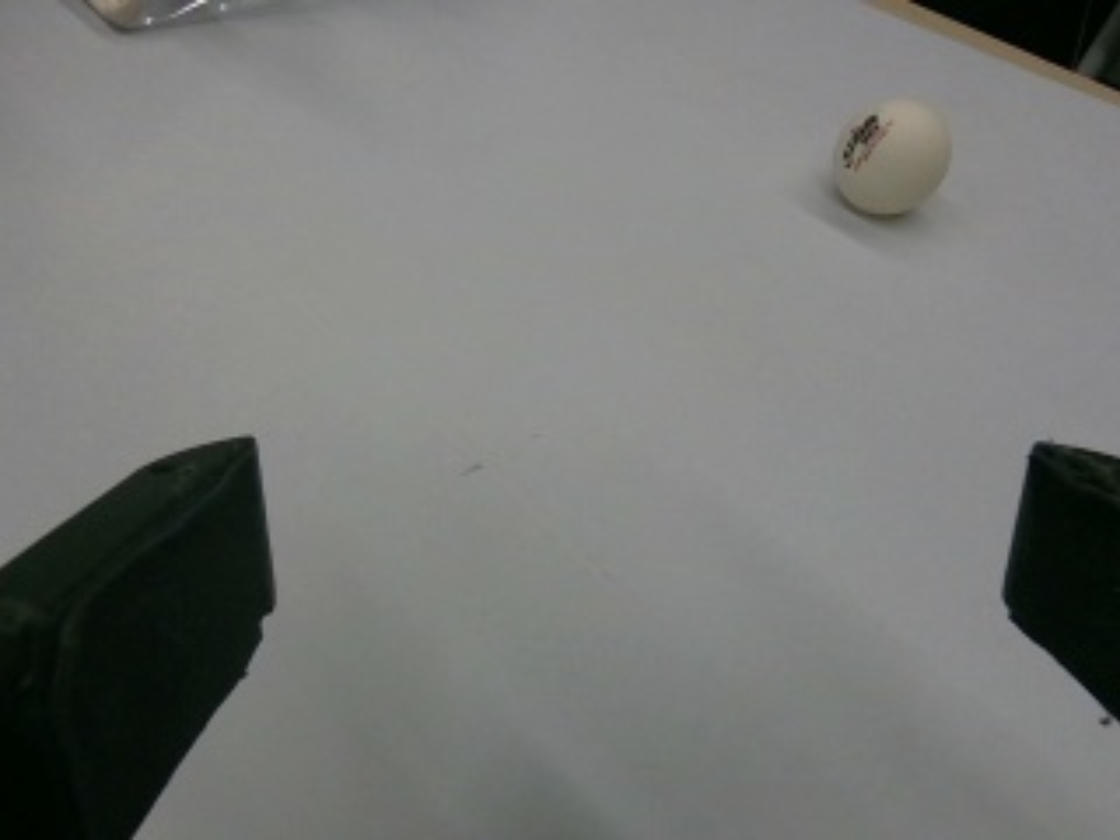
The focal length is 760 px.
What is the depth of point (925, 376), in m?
0.23
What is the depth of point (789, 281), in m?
0.25
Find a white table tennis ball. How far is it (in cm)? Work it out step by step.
Position in the image: (890, 159)
Endpoints: (869, 110), (916, 204)
Apparent size = sqrt((916 - 869)^2 + (204 - 110)^2) = 105 px
True size: about 3.6 cm
Depth = focal length * true size / apparent size = 760 * 3.6 / 105 = 26.1 cm
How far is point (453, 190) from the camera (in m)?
0.26
